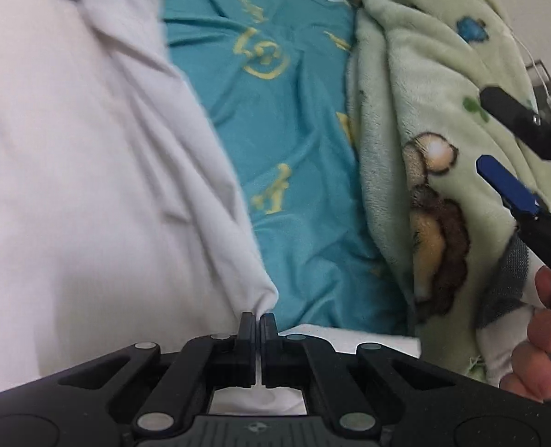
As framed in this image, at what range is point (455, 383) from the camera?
0.070 meters

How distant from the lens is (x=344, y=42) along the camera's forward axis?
1.574ft

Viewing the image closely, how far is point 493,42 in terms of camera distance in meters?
0.375

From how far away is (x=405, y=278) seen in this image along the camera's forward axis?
0.326 m

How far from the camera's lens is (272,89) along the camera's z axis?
0.338m

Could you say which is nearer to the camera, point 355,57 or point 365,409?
point 365,409

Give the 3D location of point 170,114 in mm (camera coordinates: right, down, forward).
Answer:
(-76, -80, 233)

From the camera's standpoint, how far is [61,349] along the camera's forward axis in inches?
6.65

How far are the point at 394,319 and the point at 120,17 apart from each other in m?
0.378

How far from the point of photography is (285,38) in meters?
0.368

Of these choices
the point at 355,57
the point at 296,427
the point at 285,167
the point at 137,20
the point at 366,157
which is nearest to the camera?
the point at 296,427

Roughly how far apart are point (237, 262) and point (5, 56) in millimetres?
235

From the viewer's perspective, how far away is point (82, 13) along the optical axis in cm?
21.3

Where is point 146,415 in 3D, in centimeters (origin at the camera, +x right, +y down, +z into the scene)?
(-2.6, 3.9, 5.9)

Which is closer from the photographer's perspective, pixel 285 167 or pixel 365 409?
pixel 365 409

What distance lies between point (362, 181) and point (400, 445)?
1.080 feet

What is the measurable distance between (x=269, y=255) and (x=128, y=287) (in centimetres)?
11.0
